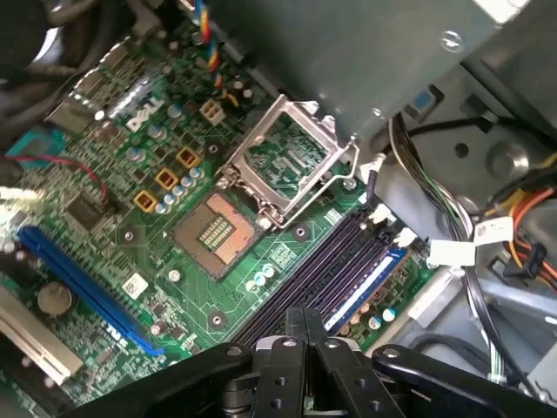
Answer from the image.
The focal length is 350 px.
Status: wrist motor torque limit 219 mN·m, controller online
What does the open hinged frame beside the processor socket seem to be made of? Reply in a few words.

Silver-coloured metal

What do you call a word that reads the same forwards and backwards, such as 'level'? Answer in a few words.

A palindrome

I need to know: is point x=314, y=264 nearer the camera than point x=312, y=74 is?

No.

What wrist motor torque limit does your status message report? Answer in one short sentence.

The wrist motor torque limit is 219 mN·m.

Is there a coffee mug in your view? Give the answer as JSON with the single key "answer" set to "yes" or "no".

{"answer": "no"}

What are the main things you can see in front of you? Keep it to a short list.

Circuit board, processor socket, slots, cables, black gripper

